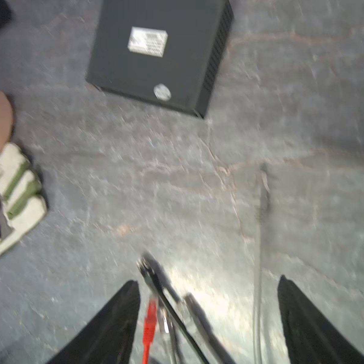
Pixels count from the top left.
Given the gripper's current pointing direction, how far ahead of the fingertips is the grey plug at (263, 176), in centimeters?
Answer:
Roughly 11 cm ahead of the tips.
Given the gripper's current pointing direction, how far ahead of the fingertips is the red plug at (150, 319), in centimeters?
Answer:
Roughly 7 cm ahead of the tips.
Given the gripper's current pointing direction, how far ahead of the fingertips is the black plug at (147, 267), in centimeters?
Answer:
Roughly 10 cm ahead of the tips.
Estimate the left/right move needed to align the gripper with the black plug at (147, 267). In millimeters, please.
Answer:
67 mm to the left, approximately.
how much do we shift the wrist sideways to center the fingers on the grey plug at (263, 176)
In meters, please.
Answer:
From here, 0.05 m to the right.
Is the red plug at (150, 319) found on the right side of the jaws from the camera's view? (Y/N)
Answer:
N.
